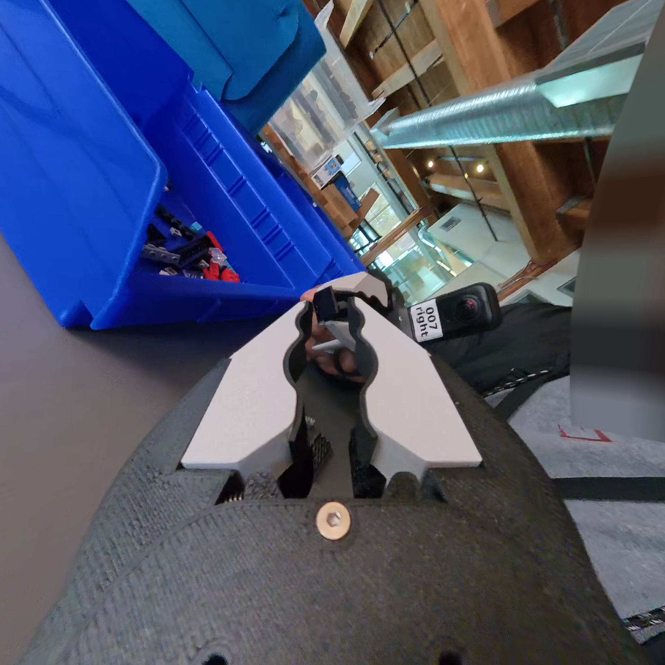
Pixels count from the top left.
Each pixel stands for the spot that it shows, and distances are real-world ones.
The spot at pixel (5, 301) and the spot at pixel (453, 86) sit about 534.9 cm from each other.
In terms of distance to the camera, between the spot at pixel (453, 86) and the spot at pixel (294, 241) the larger belongs to the spot at pixel (453, 86).
The distance from the camera to the spot at pixel (496, 352) exceeds that to the spot at pixel (5, 301) by 27.6 cm.
